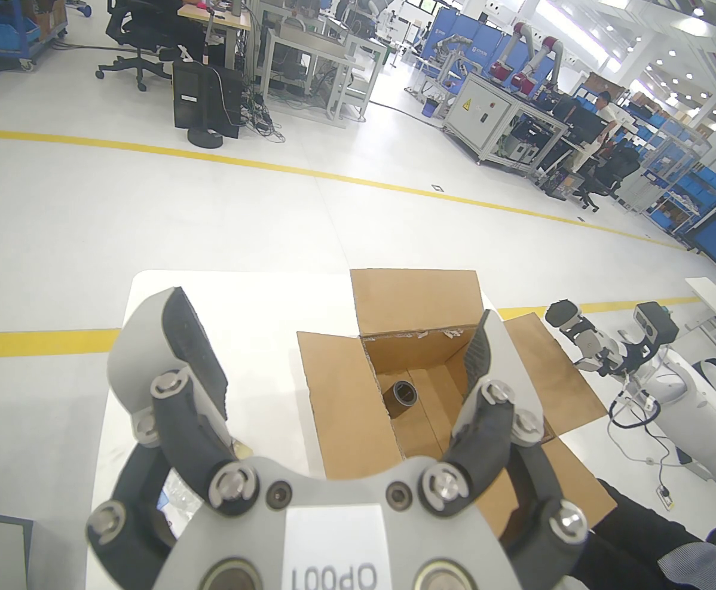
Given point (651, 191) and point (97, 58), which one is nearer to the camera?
point (97, 58)

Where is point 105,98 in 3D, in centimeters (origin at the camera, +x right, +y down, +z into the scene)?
(-196.8, -154.0, 199.4)

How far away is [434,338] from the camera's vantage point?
566 mm

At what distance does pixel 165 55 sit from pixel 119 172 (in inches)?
63.35

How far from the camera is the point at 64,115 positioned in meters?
1.707

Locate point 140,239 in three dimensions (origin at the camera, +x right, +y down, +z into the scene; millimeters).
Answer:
(-1079, -275, 1346)

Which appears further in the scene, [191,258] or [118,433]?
[191,258]

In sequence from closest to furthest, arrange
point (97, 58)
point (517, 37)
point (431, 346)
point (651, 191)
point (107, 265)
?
point (431, 346)
point (107, 265)
point (97, 58)
point (517, 37)
point (651, 191)

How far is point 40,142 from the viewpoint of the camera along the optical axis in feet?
4.874

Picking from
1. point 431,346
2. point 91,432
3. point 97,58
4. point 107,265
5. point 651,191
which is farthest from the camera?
point 651,191

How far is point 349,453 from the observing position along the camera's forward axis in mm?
326

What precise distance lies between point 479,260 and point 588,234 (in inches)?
112.74

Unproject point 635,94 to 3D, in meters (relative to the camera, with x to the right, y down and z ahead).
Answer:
(6.318, -4.561, 6.060)

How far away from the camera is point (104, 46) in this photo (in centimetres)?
255.8

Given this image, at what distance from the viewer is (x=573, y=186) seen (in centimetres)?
462.8

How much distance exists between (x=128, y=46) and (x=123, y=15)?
954 mm

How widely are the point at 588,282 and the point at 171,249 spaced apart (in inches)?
146.54

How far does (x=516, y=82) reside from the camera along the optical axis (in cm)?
382.2

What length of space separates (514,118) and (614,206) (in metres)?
3.931

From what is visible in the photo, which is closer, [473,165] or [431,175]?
[431,175]

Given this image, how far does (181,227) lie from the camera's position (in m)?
1.492

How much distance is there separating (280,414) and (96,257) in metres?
1.314

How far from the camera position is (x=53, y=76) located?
1.943m
